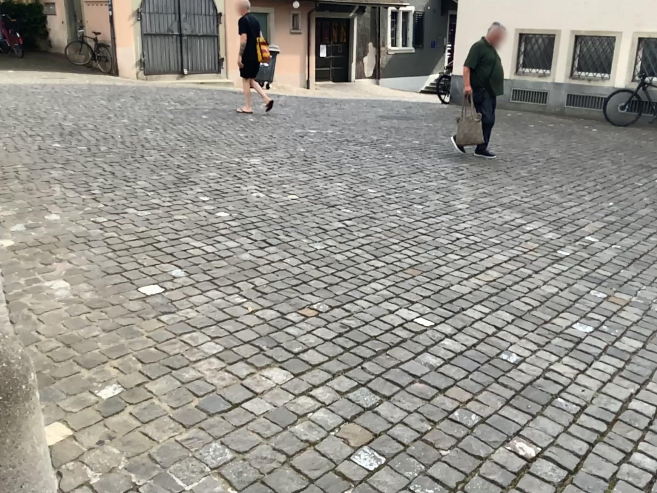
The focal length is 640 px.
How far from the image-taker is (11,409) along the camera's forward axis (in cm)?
146

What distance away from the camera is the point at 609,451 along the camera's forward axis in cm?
238

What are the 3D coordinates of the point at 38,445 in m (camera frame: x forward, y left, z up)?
(1.55, 0.69, -0.47)

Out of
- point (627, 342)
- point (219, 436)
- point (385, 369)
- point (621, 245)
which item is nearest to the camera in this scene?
point (219, 436)

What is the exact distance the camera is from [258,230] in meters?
4.47

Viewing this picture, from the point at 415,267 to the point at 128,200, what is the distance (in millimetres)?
2335

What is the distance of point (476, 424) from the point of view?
2.45 metres

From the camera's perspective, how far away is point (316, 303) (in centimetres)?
337

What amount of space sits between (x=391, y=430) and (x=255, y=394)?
541mm

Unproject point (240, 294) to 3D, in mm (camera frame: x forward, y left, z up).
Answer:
(3402, 464, -252)

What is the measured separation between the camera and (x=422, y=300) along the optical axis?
353 centimetres

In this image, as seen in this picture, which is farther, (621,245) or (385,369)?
(621,245)

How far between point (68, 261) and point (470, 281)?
235 cm

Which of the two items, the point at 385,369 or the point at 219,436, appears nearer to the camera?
the point at 219,436

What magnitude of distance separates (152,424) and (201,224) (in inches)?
93.5

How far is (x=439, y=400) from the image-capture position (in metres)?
2.59

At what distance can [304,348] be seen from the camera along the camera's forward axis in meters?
2.88

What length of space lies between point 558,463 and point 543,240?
2834 mm

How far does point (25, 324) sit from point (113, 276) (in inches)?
25.5

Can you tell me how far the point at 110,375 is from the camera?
2.54m

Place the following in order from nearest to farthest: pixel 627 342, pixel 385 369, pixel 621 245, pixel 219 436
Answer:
pixel 219 436, pixel 385 369, pixel 627 342, pixel 621 245

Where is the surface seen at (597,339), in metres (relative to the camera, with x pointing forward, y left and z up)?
(3.27, -1.38, -0.48)
